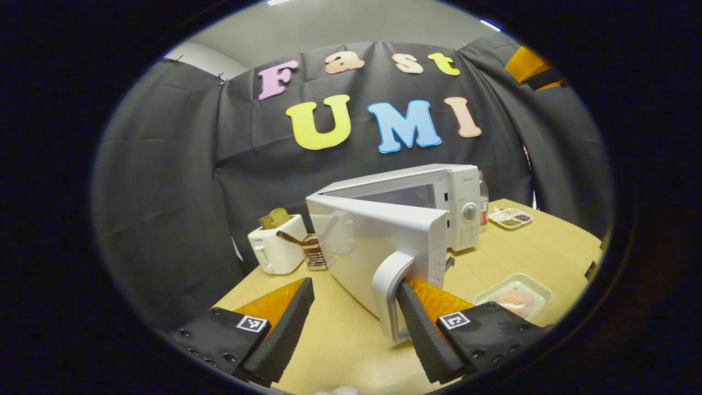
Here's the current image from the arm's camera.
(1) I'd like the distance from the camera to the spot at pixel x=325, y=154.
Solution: approximately 82.7 centimeters
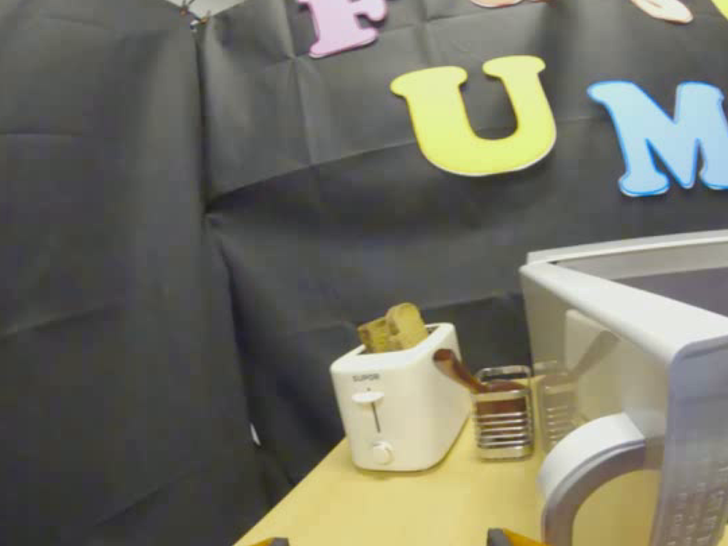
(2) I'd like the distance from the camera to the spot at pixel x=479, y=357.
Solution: approximately 82.7 centimeters
